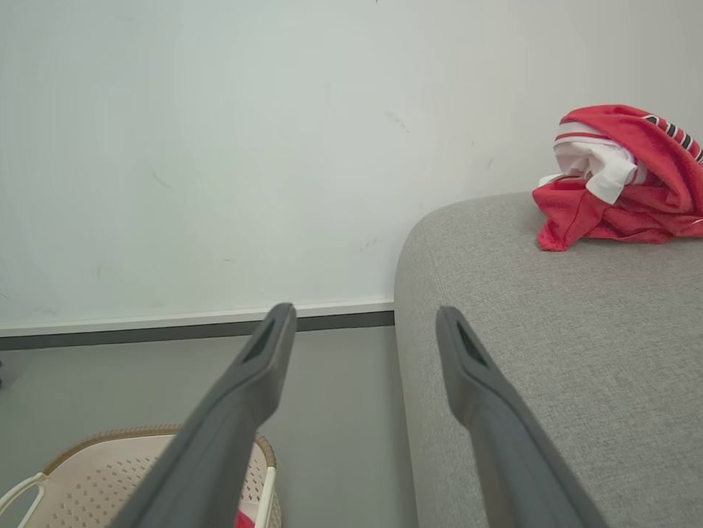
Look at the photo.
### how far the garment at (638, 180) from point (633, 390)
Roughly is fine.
about 7 inches

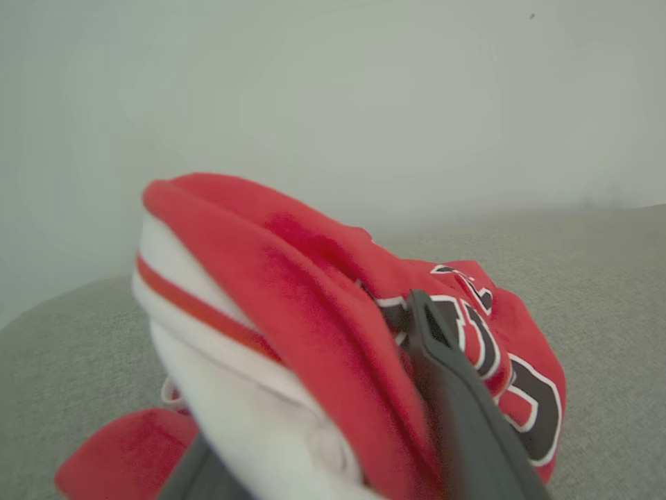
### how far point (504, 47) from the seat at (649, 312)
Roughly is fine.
about 12 inches

